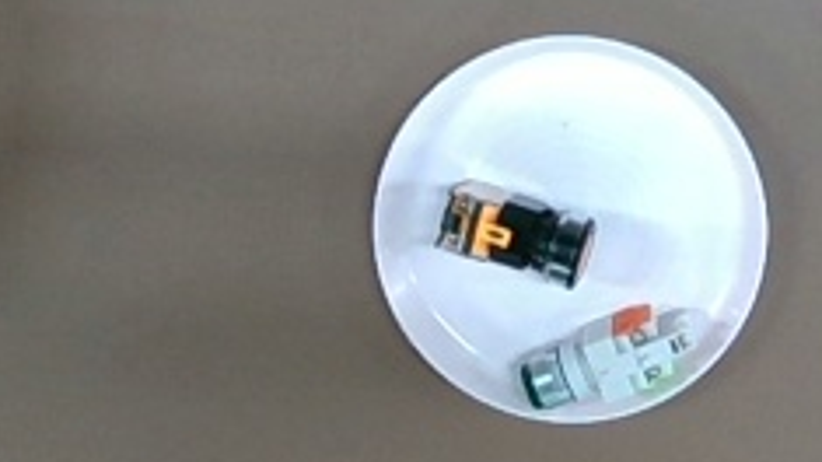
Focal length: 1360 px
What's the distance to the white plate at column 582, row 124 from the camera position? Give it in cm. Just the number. 63.7
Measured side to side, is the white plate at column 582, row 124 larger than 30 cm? no
